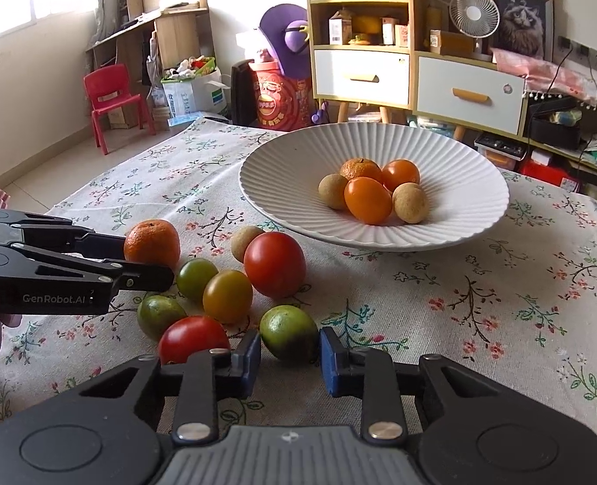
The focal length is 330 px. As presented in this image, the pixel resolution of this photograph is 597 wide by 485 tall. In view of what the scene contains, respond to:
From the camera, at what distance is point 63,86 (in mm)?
1670

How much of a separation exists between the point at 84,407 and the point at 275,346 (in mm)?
96

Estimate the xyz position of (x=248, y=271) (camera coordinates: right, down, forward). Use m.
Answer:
(-0.028, 0.016, 0.181)

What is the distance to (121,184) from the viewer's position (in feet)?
1.158

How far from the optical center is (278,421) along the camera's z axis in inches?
5.06

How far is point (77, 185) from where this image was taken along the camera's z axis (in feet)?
4.038

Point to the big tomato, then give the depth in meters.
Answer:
(275, 264), 0.174 meters

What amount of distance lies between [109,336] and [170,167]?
248mm

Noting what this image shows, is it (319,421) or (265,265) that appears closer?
(319,421)

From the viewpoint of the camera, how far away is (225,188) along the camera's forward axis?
0.977ft

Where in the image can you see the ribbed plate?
(457,225)

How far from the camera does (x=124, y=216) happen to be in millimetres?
287

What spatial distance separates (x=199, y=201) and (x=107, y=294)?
0.160 metres

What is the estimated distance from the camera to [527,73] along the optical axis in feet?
2.281

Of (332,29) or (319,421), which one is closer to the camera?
(319,421)

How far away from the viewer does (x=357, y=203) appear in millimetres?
220

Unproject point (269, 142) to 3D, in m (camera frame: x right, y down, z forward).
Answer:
(-0.026, -0.091, 0.285)

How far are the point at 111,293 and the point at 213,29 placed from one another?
184.6 centimetres

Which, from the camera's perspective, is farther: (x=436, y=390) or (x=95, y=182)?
(x=95, y=182)
